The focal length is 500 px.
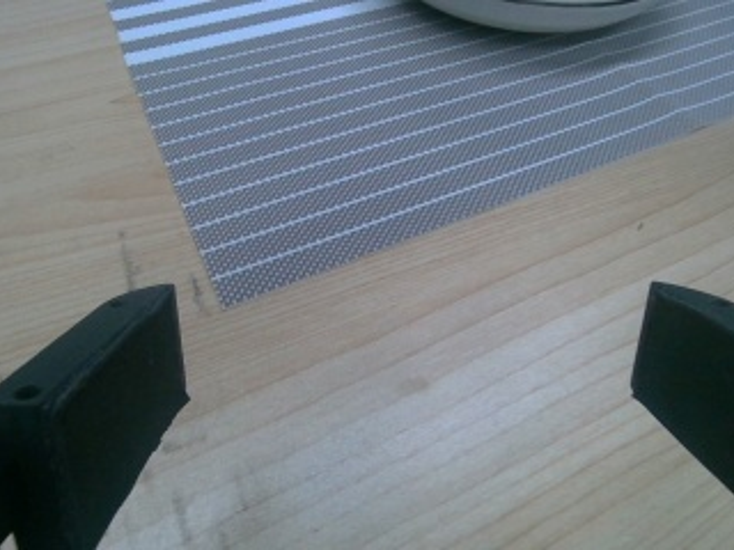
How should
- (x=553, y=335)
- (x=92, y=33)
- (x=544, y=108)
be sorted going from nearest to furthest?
(x=553, y=335) → (x=544, y=108) → (x=92, y=33)

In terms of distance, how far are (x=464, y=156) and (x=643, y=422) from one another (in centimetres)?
12.1

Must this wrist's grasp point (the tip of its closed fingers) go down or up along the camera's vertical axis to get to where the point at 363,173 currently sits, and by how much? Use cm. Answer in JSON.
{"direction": "up", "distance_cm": 5.0}

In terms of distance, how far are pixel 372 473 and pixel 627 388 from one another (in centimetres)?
8.5

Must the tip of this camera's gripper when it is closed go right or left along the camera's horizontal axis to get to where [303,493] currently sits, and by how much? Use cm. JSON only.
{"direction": "left", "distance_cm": 2.4}

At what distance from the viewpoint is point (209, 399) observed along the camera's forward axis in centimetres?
15.1

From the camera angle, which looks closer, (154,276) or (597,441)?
(597,441)

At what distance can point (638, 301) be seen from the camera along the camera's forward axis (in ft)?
0.578

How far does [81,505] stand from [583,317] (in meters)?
0.157

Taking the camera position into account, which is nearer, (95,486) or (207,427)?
(95,486)

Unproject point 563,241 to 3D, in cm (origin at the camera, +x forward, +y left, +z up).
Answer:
(19.0, -7.4, 1.3)

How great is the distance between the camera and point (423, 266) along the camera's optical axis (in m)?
0.181

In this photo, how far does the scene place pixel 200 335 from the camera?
0.162m

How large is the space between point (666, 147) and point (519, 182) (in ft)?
0.240

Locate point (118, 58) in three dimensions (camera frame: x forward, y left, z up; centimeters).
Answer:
(24.4, 12.4, 10.8)

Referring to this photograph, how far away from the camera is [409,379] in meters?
0.157

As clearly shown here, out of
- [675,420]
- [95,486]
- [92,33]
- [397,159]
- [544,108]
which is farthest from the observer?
[92,33]

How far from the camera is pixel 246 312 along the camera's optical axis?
6.60 inches

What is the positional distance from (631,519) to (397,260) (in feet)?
0.345

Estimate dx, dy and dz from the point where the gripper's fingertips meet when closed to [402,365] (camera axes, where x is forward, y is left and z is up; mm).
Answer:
(46, -5, -21)

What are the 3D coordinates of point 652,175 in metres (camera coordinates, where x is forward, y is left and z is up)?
(0.212, -0.120, 0.042)

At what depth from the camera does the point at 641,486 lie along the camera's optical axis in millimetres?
142

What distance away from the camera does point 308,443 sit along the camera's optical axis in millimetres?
145

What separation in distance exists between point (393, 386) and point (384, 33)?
0.643 feet

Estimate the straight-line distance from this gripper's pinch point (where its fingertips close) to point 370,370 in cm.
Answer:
5.0

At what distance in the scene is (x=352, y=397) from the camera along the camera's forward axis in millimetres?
153

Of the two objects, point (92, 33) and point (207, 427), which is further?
point (92, 33)
